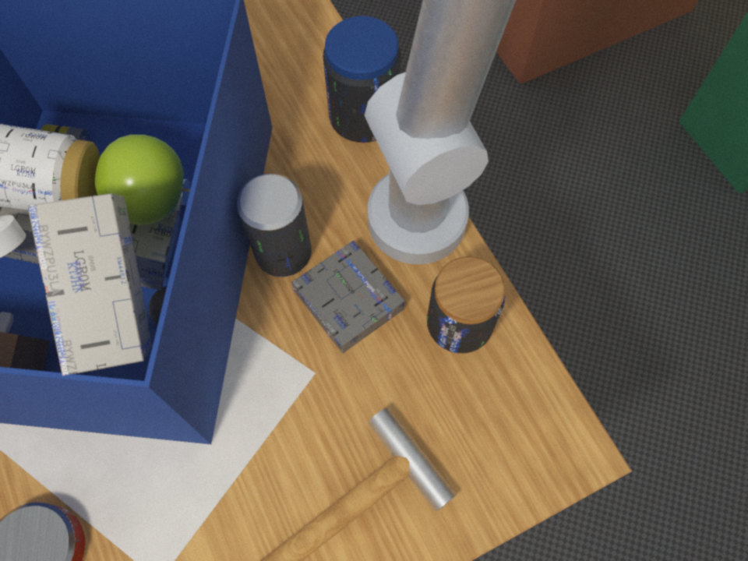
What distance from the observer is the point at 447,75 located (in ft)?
1.861

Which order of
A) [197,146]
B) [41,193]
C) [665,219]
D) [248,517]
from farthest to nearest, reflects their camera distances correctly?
[665,219]
[197,146]
[248,517]
[41,193]

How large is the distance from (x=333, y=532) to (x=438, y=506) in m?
0.104

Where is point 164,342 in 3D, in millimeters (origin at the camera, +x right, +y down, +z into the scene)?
(-166, 49, 562)

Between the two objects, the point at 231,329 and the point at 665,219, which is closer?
the point at 231,329

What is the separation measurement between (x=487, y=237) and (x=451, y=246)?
0.778m

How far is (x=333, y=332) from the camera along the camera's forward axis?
758mm

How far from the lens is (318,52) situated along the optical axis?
948mm

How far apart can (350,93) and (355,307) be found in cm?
24.1

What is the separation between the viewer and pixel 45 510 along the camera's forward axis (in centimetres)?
67.7

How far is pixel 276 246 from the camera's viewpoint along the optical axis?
0.739 meters

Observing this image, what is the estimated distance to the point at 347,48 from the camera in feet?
2.564

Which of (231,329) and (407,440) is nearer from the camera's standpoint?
(407,440)

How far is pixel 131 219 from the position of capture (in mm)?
654

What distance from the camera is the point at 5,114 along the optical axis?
82.7cm

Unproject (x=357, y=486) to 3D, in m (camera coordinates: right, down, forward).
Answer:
(-0.016, 0.203, 0.699)

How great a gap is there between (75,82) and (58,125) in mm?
76

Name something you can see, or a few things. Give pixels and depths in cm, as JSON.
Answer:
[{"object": "jar", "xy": [358, 72], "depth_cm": 77.0}, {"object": "box", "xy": [348, 296], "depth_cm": 77.5}]
